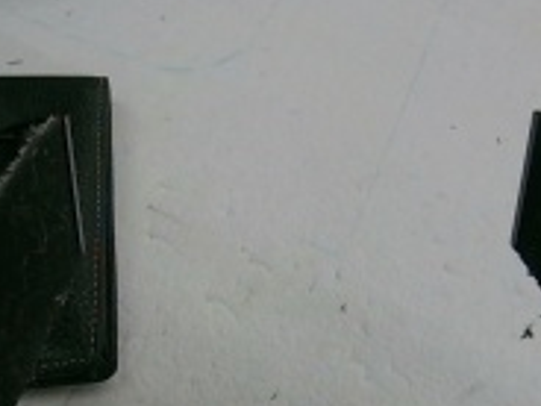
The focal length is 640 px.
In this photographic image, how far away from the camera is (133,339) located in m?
0.180

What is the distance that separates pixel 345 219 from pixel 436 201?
36 millimetres

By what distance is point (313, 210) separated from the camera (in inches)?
8.66

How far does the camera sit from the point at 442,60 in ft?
0.937

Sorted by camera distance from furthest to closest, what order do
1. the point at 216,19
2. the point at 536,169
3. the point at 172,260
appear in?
the point at 216,19 > the point at 172,260 > the point at 536,169

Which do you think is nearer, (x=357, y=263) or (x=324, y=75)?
(x=357, y=263)

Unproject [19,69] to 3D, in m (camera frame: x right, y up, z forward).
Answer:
(-0.098, 0.052, 0.243)

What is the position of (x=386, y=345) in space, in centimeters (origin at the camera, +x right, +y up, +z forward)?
(3.4, -4.2, 19.1)

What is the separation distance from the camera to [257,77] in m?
0.260

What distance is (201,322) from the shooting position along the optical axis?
0.613 feet

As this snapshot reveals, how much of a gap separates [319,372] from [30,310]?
0.363 ft

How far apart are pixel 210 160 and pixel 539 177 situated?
13.9cm

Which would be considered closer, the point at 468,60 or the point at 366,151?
the point at 366,151

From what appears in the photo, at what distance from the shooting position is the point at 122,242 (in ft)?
0.657

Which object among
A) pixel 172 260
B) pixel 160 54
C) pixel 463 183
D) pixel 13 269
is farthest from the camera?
pixel 160 54

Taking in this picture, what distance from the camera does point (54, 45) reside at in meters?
0.255

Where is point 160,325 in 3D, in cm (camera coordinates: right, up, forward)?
(-3.2, -3.5, 18.4)

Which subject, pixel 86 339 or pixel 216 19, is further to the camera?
pixel 216 19

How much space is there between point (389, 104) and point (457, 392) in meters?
0.122

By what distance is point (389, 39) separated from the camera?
0.291 meters

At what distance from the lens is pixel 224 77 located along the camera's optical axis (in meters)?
0.257

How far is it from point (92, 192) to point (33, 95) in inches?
1.81

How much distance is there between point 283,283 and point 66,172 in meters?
0.108
